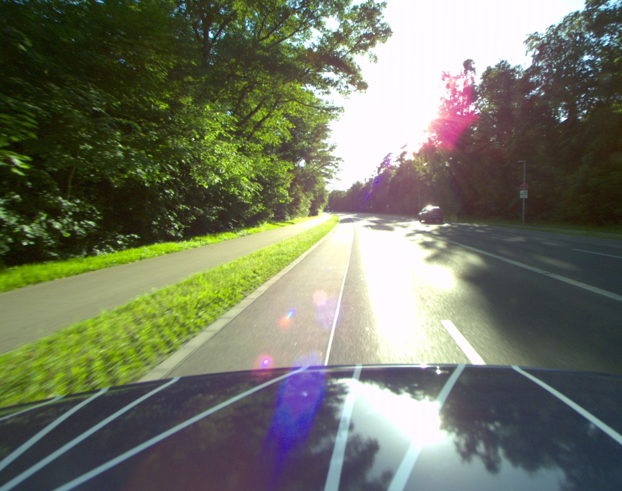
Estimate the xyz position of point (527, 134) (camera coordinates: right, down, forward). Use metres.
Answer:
(20.32, -10.28, 24.74)

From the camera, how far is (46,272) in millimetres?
8858

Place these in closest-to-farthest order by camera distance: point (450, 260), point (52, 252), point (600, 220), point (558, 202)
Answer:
point (450, 260) → point (52, 252) → point (600, 220) → point (558, 202)

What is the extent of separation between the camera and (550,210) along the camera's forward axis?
2502cm

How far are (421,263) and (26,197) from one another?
10.7 m

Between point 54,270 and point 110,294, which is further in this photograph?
point 54,270

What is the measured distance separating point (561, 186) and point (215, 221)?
2497 cm

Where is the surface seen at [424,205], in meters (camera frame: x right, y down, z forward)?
(23.62, -8.15, 59.54)

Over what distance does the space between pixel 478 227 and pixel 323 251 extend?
13680 millimetres

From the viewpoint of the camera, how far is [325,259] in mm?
10674

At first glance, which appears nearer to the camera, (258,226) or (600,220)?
(600,220)

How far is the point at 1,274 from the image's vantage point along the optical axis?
856 centimetres

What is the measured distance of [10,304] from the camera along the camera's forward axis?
22.4 ft

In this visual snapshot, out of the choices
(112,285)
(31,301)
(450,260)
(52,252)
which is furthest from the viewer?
(52,252)

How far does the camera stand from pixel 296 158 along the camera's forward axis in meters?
50.5

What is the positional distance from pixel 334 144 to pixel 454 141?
90.4 ft

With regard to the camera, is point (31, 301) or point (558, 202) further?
point (558, 202)

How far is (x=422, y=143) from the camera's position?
49.3 m

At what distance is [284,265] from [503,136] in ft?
134

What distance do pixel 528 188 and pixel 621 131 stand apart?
7.10 metres

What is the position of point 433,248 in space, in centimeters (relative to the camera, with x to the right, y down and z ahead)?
(493, 15, 1157)

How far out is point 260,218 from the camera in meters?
25.7

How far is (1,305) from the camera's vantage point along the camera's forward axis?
6.77 meters
